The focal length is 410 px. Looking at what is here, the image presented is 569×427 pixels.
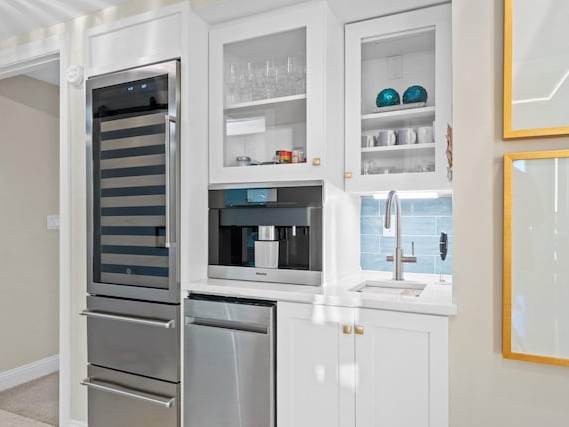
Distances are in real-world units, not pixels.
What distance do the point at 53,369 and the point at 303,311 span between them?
2856mm

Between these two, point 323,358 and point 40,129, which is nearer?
point 323,358

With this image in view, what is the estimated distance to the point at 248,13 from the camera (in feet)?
6.83

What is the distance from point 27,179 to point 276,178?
2413 millimetres

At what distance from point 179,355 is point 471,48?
6.07 ft

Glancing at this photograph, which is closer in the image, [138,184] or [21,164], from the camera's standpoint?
[138,184]

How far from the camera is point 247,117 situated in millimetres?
2191

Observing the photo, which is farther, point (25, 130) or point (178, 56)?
point (25, 130)

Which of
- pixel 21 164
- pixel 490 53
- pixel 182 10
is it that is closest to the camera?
pixel 490 53

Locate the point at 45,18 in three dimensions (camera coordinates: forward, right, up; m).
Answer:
(2.38, -1.38, 1.13)

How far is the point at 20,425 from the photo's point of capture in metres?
2.56

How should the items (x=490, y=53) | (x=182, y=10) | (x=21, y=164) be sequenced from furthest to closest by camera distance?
(x=21, y=164), (x=182, y=10), (x=490, y=53)

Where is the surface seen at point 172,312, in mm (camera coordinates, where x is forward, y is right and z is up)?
(2037, -554, -490)

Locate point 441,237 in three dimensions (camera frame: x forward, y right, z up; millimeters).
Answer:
(2069, 793, -121)

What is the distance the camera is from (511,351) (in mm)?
1434

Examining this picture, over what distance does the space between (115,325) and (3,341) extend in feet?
5.23

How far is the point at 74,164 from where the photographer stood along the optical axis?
241 cm

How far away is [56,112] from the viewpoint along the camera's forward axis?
11.8 feet

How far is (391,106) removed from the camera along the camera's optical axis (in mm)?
2065

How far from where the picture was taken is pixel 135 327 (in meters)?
2.12

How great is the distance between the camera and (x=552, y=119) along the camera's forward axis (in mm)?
1390

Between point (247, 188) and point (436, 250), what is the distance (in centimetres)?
107

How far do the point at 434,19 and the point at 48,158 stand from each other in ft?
10.4
